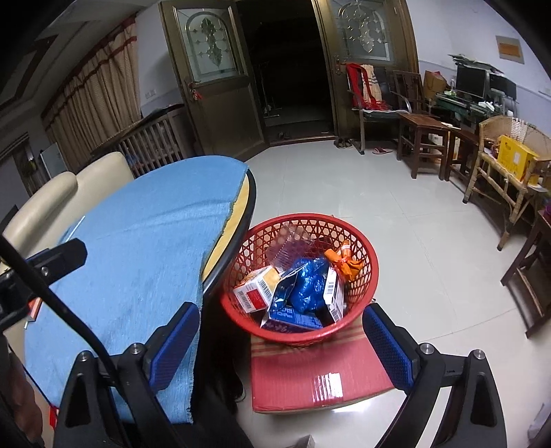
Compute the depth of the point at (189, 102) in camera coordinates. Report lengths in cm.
About 145.7 cm.
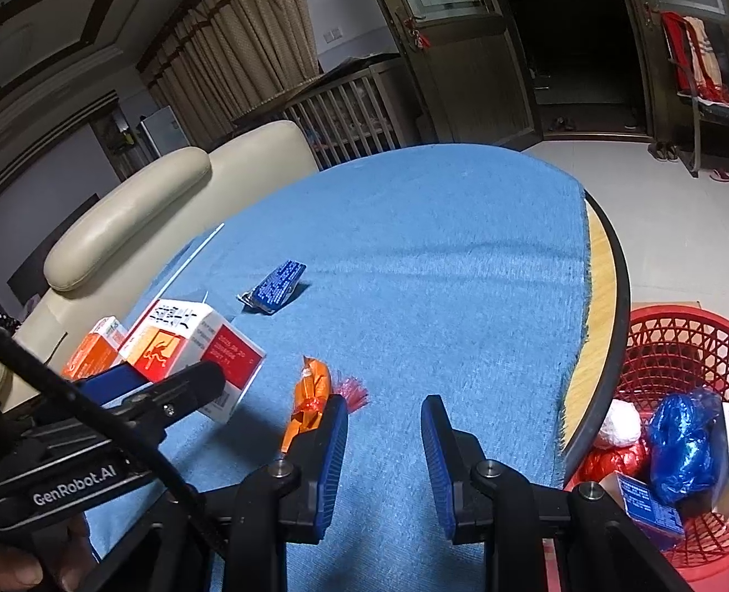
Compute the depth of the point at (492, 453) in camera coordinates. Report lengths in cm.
About 16.7 cm.
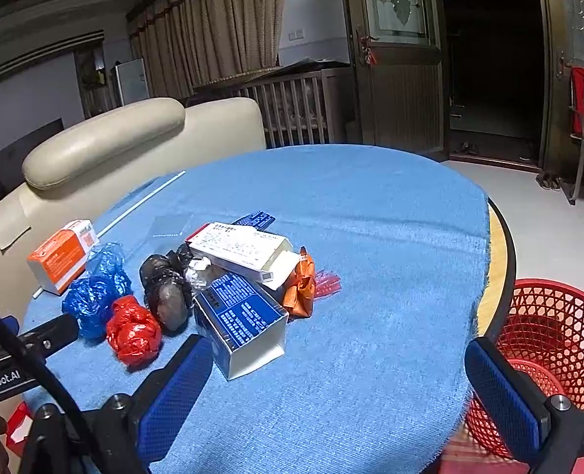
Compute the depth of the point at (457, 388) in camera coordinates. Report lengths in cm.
About 15.5 cm.
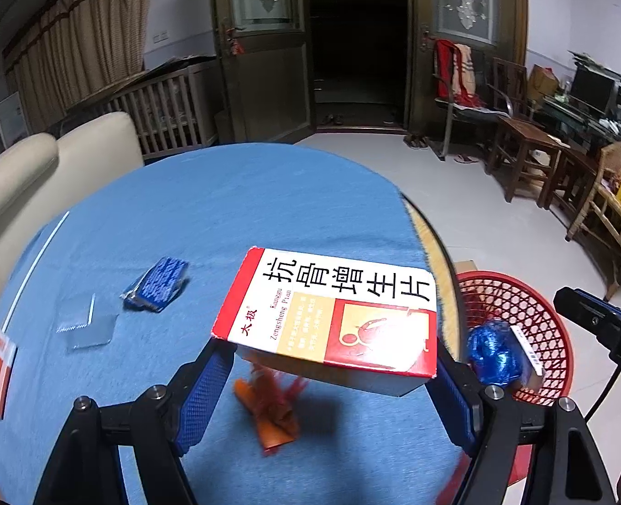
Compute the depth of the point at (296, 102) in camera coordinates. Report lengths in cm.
About 211.1 cm.
